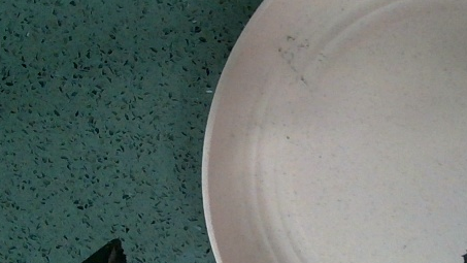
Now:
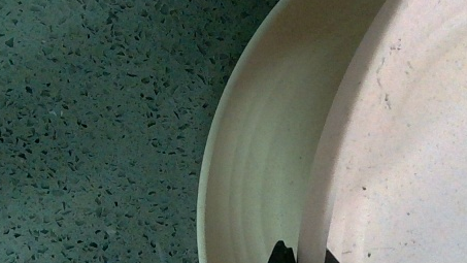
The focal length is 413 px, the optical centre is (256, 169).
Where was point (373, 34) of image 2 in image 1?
moved
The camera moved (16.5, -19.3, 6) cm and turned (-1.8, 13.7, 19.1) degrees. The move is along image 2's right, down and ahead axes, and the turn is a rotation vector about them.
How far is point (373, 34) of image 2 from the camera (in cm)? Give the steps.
Same point in image 1: it moved, so can't triangulate
Estimated depth ≈ 8.0 cm
